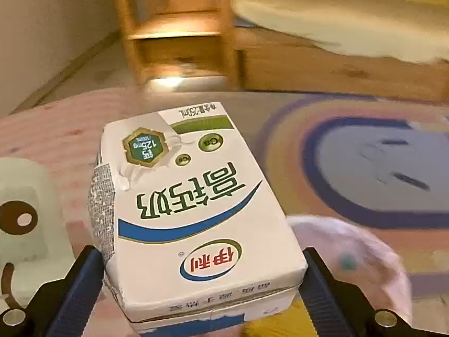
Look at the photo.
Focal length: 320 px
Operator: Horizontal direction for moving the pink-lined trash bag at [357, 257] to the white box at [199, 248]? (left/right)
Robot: Left.
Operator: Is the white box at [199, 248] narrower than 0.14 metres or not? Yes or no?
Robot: Yes.
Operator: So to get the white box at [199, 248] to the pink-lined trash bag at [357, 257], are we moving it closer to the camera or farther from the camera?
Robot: Farther.
